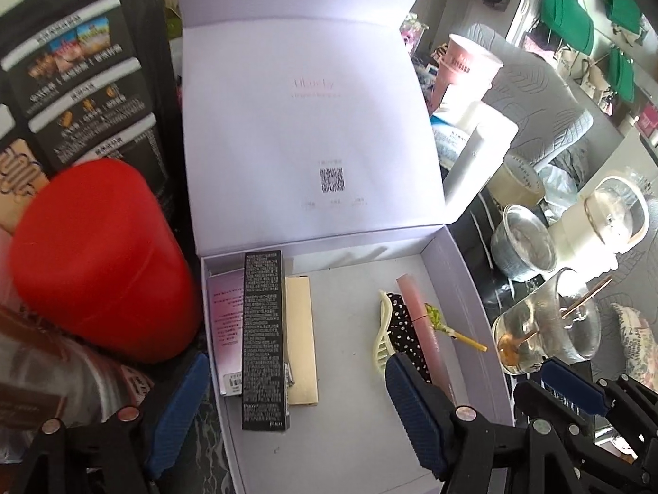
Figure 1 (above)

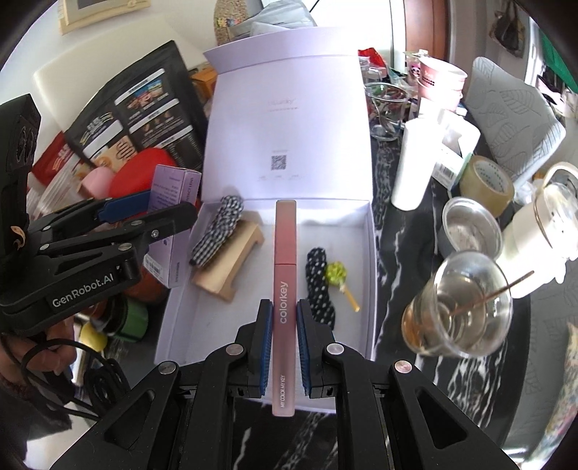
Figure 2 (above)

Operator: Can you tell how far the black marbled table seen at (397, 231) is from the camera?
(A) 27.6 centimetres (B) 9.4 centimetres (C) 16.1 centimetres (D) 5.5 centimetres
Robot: A
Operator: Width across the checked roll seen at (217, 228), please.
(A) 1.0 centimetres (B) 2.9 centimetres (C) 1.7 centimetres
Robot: B
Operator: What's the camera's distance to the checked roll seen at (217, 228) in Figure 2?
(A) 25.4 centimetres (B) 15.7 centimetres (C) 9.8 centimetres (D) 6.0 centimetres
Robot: A
